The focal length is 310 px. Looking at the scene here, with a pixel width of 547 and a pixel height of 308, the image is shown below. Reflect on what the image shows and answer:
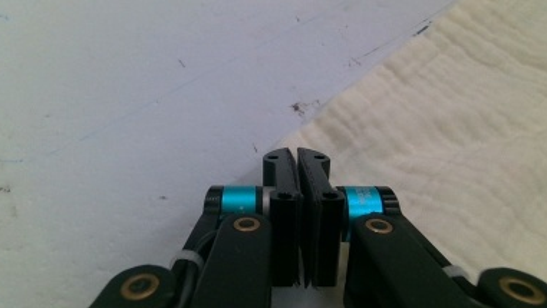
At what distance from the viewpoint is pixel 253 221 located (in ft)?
0.237

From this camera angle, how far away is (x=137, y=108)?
5.08 inches

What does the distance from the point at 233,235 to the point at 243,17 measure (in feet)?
0.428

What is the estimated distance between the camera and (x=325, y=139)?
0.128 m

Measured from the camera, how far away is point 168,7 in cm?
16.2

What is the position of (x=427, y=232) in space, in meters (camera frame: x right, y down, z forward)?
(0.054, 0.028, 0.111)

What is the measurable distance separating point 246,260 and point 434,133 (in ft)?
0.353

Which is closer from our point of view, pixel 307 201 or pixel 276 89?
pixel 307 201

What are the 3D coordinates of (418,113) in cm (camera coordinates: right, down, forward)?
(6.3, -1.7, 13.8)

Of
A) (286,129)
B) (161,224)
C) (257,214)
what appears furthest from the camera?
(286,129)

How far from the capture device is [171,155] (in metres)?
0.119

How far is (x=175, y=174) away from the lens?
4.54 inches

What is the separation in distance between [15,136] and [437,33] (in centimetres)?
20.2

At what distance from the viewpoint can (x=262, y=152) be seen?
0.123 metres

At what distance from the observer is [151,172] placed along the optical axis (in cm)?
11.5

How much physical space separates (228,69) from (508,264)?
0.132 metres

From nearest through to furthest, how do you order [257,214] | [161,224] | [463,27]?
[257,214]
[161,224]
[463,27]

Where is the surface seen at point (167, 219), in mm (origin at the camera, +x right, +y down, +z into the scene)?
(-37, 23, 106)

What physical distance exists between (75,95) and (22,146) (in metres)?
0.029

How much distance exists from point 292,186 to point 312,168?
1.0 centimetres

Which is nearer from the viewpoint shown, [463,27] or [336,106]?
[336,106]

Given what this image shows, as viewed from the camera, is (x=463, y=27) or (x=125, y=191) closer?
(x=125, y=191)

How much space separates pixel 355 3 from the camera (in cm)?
17.5
